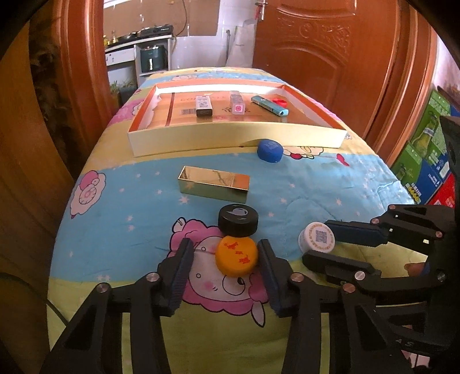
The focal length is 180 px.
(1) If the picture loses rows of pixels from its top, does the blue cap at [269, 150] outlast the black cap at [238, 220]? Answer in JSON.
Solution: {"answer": "no"}
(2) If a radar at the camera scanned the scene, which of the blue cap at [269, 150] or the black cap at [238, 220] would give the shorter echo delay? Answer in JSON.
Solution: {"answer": "the black cap"}
